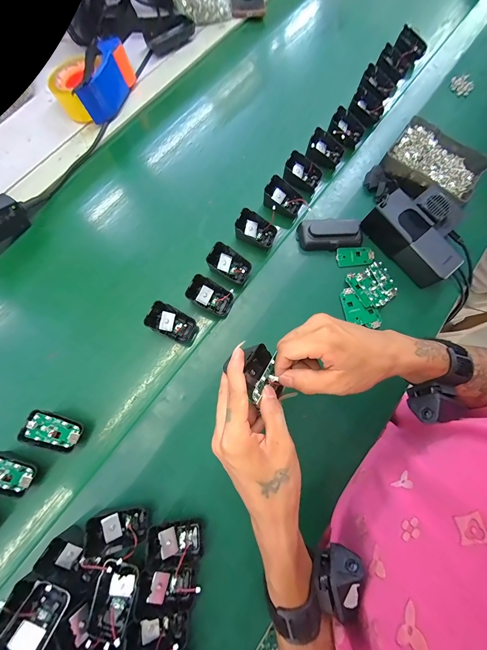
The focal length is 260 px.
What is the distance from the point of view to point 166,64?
567mm

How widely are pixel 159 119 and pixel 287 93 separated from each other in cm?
33.7

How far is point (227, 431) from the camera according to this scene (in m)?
0.22

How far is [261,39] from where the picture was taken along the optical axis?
63.4cm

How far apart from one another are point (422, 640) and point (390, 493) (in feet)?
0.37

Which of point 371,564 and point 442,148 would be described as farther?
point 442,148

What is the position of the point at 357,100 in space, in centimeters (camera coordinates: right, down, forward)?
(22.3, -43.9, 51.1)

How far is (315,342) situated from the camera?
0.23 metres

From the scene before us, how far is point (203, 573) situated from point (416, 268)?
54.2 cm

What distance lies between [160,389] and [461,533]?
1.159 ft

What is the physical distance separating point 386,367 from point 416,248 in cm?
26.3

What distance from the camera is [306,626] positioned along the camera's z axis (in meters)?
0.22

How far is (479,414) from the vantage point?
12.41 inches

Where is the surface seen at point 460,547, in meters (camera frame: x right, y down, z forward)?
(0.156, 0.160, 0.188)

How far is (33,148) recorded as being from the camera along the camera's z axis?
52.0 cm

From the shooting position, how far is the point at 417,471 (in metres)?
0.27

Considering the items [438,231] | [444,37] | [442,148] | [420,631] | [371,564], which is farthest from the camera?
[444,37]

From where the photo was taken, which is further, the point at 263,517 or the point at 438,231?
the point at 438,231

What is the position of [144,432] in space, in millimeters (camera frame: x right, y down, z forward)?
(-142, 154, 374)

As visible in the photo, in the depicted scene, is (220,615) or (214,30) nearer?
(220,615)

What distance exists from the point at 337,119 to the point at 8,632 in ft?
2.81

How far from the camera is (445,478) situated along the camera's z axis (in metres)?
0.23

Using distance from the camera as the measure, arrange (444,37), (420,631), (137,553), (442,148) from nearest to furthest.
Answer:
(420,631)
(137,553)
(442,148)
(444,37)
